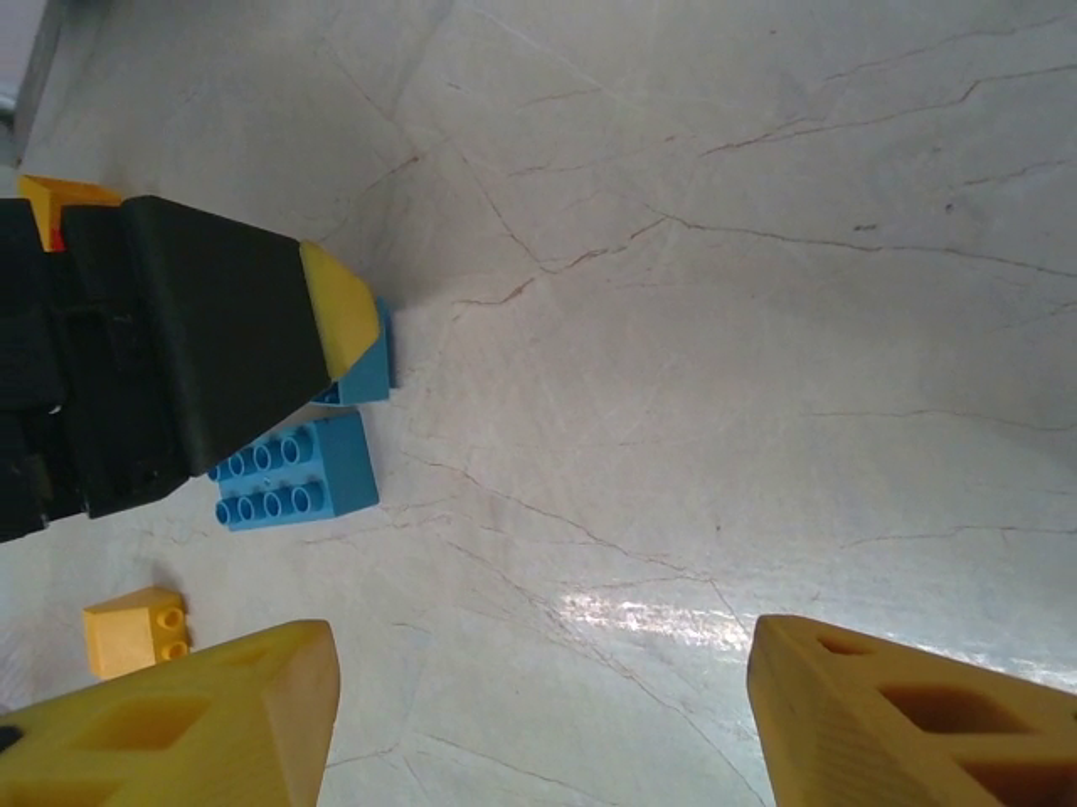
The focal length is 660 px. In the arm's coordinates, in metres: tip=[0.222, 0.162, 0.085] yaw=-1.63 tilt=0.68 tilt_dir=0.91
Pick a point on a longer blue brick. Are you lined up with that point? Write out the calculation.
Longer blue brick: at (295, 474)
Spot straight below the gripper: (719, 529)
Gap right in the picture: about -0.135 m
Gap up in the picture: about 0.002 m
Picture right, in the arm's axes = (cos(yaw), sin(yaw)) = (cos(-1.63), sin(-1.63)) = (-0.059, -0.998)
Picture up, in the arm's axes = (-sin(yaw), cos(yaw)) = (0.998, -0.059)
Move = gap right * picture right + gap up * picture up = -0.135 * (-0.059, -0.998) + 0.002 * (0.998, -0.059) = (0.010, 0.135) m
New position = tip + move = (0.222, 0.162) + (0.010, 0.135) = (0.232, 0.297) m
Distance to move = sqrt(0.010^2 + 0.135^2) = 0.135 m
Lined up (within 0.02 m)? 0.135 >= 0.02, so no
